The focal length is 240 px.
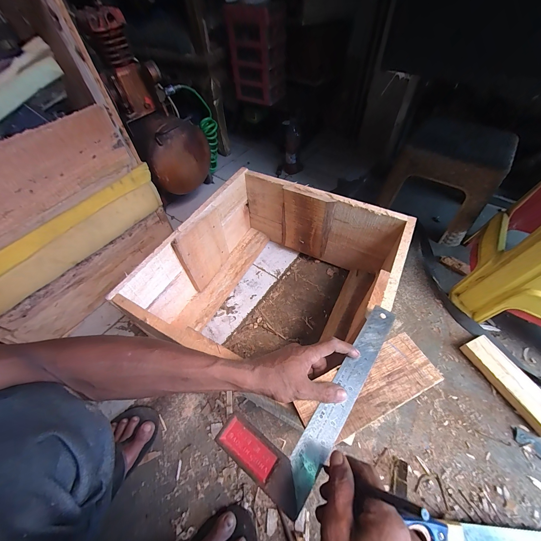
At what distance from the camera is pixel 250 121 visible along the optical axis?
3.446ft

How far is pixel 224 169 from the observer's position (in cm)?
111.0

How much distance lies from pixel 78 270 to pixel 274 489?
65.2cm

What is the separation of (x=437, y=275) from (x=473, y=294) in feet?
0.41

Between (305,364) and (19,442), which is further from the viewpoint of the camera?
(305,364)

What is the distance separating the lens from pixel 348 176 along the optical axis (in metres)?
1.05

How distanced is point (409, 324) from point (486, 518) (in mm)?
376

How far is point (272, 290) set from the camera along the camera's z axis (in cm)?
74.6

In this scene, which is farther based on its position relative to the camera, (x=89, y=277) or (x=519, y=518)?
(x=89, y=277)

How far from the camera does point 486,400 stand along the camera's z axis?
54.5 cm

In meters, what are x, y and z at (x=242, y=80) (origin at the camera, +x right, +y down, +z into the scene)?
(-0.104, -0.717, 0.917)

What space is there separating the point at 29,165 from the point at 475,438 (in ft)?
3.39

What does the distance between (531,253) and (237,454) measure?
671 millimetres

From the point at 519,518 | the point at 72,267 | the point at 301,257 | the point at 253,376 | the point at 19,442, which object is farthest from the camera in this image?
the point at 301,257

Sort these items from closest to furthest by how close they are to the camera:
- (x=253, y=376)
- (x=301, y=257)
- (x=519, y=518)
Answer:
(x=253, y=376)
(x=519, y=518)
(x=301, y=257)

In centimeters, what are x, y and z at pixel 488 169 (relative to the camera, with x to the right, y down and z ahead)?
(58.0, -26.8, 64.6)

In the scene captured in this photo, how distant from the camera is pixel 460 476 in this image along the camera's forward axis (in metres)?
0.47

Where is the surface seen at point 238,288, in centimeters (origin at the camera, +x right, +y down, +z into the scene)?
(-9.8, 5.4, 74.5)

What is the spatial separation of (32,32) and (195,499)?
0.91m

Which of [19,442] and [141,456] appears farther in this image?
[141,456]

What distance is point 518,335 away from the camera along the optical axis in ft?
2.06

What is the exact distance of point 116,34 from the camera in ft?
1.91

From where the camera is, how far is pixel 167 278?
569mm
